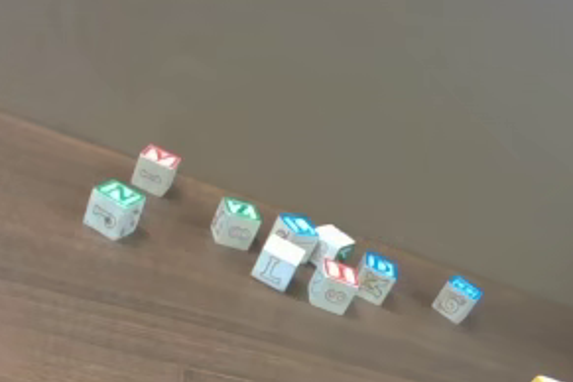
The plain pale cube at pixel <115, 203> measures 1.5 inches across.
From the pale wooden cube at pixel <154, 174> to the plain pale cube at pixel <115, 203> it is 3.7 inches.
